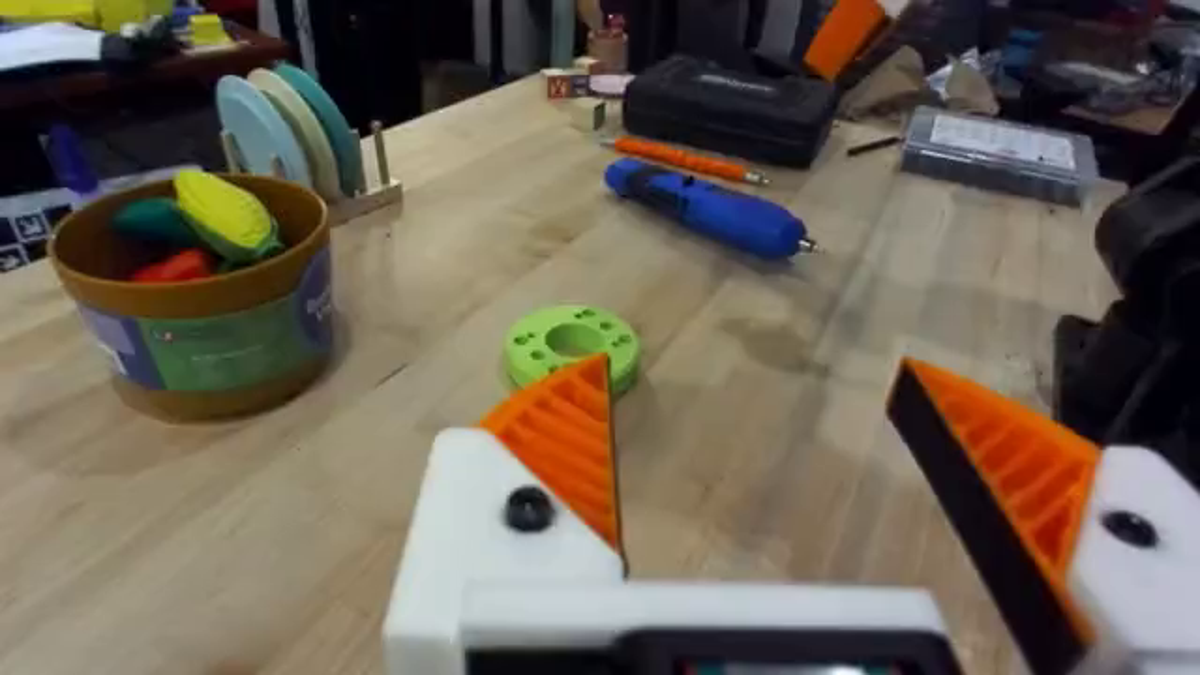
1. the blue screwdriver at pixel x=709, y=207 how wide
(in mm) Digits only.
46
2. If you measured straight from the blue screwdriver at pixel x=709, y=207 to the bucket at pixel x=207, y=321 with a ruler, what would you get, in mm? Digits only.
402
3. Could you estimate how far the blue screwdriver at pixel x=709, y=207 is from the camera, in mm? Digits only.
596
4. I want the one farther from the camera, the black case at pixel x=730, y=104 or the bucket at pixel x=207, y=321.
black case
